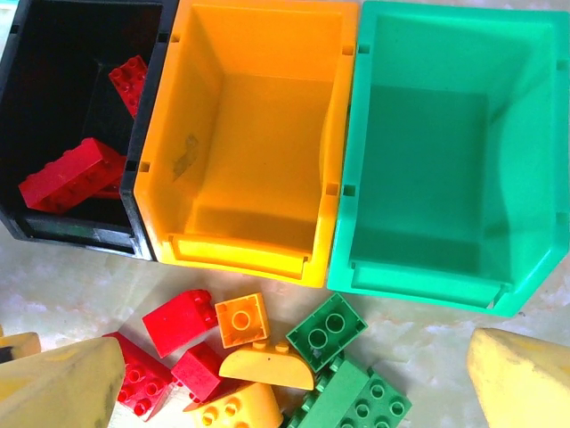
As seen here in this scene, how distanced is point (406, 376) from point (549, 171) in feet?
0.54

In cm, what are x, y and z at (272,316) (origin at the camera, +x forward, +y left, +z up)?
(26.5, 1.2, -7.8)

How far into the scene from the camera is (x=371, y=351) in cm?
25.4

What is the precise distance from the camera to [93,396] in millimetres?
82

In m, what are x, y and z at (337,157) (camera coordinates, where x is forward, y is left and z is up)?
(0.201, -0.029, 0.033)

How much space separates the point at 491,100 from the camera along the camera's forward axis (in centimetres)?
27.0

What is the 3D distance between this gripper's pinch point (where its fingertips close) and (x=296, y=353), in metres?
0.15

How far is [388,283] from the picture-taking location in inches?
8.85

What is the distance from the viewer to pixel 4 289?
0.29 meters

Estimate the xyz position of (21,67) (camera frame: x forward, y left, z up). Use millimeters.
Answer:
(246, 190, 105)

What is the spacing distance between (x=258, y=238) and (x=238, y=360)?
9.0 centimetres

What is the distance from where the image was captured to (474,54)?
0.23 meters

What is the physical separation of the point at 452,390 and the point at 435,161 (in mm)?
168

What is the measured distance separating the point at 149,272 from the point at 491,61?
0.30 m

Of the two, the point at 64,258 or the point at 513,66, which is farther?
the point at 64,258

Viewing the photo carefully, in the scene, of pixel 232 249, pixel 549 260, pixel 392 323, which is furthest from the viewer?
pixel 392 323

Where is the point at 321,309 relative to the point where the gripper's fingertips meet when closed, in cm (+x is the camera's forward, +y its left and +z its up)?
(15.2, -2.3, -3.1)

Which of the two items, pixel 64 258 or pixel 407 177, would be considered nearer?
pixel 407 177

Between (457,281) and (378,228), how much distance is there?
0.07m

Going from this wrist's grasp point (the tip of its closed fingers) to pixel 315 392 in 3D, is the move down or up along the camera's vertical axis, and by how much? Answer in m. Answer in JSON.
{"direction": "down", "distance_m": 0.083}

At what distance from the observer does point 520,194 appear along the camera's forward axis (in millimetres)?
212

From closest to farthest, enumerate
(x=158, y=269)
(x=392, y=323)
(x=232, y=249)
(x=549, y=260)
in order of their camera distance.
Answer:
(x=549, y=260), (x=232, y=249), (x=392, y=323), (x=158, y=269)

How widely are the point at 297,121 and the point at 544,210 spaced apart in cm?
18.2

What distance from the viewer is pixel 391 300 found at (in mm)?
258

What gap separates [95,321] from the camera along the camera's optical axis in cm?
28.0

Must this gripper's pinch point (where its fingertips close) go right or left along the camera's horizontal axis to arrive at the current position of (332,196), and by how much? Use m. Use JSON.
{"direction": "right", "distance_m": 0.024}
